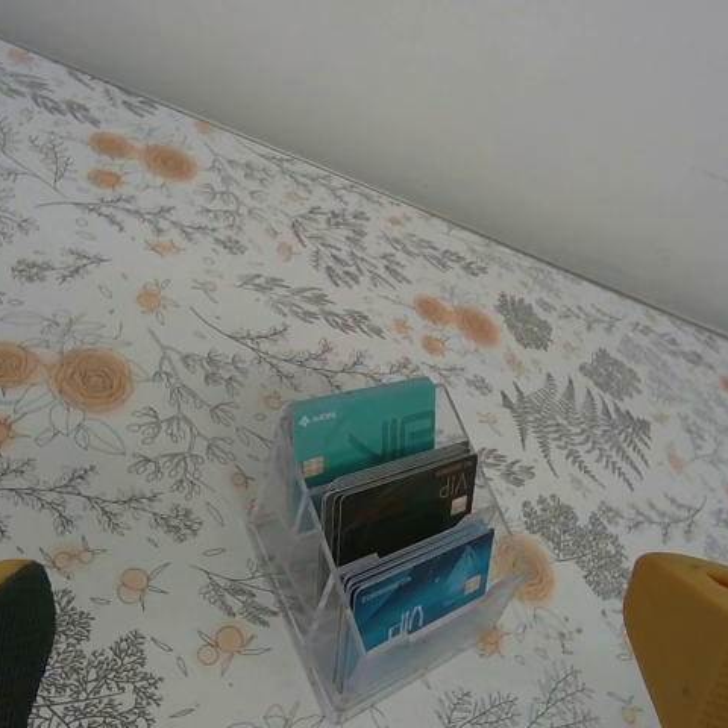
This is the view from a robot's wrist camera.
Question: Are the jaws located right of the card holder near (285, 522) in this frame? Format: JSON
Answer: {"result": true}

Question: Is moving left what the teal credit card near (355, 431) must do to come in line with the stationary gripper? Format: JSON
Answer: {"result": true}

